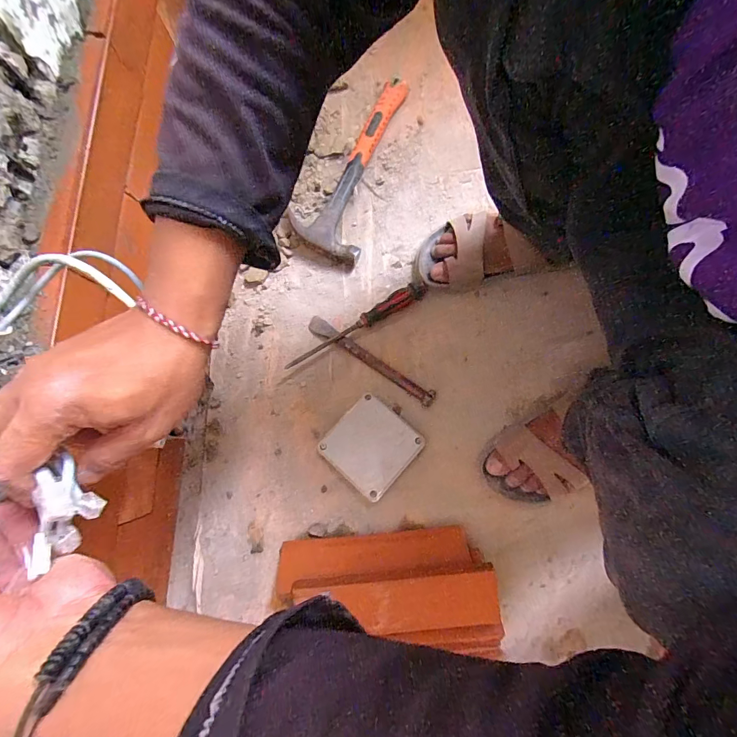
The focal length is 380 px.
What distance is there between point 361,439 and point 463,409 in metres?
0.150

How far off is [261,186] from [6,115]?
259mm

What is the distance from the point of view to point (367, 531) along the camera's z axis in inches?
19.61

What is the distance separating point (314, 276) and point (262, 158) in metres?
0.353

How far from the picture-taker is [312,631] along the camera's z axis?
185 millimetres

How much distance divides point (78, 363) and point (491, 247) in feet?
1.597

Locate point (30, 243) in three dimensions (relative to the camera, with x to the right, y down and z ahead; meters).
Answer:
(-0.281, -0.104, 0.321)

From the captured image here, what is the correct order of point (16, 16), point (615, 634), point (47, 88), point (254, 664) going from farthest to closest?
point (615, 634), point (47, 88), point (16, 16), point (254, 664)

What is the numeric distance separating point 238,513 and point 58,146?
43.8 centimetres

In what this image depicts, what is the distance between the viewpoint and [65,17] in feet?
1.128

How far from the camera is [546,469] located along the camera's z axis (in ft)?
1.576

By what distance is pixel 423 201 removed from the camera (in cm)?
59.0

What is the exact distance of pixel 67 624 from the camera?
0.173 meters

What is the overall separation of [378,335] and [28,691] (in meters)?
0.465

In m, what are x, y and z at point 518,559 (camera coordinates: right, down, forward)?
(0.195, 0.247, 0.498)

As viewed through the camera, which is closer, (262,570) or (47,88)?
(47,88)

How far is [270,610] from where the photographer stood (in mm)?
483

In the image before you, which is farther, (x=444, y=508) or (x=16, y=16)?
(x=444, y=508)

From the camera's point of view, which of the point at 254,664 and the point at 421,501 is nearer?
the point at 254,664

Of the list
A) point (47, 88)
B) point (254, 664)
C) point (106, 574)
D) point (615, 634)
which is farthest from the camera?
point (615, 634)

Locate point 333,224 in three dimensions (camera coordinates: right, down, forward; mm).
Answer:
(-51, -214, 562)

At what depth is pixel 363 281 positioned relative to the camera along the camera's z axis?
1.853ft

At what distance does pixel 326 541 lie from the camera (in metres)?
0.488
